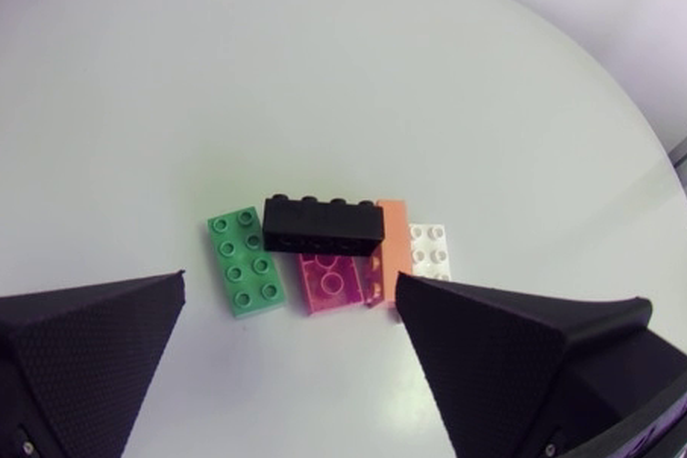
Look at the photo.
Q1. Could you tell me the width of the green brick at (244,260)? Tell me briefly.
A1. The green brick at (244,260) is roughly 1.2 inches across.

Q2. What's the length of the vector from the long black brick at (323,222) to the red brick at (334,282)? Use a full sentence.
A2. Between the long black brick at (323,222) and the red brick at (334,282), the distance is 1.8 inches.

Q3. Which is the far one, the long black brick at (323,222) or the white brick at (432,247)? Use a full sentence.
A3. Comparing the white brick at (432,247) and the long black brick at (323,222), the more distant object is the white brick.

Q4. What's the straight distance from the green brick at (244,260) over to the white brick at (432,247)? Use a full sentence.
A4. The white brick at (432,247) lies at a distance from the green brick at (244,260) of about 4.7 inches.

